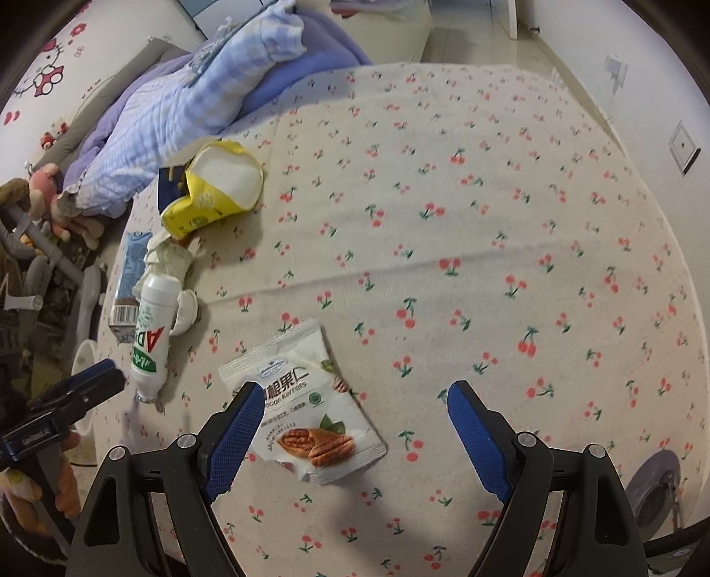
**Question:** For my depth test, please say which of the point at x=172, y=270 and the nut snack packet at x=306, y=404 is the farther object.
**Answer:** the point at x=172, y=270

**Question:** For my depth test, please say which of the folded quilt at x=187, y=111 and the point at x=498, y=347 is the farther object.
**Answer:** the folded quilt at x=187, y=111

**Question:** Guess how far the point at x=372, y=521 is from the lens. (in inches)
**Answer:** 5.2in

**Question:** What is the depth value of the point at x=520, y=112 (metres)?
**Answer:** 0.191m

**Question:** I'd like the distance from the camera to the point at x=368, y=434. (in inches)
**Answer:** 5.8in

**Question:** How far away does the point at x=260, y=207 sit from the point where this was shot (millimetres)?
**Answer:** 233mm

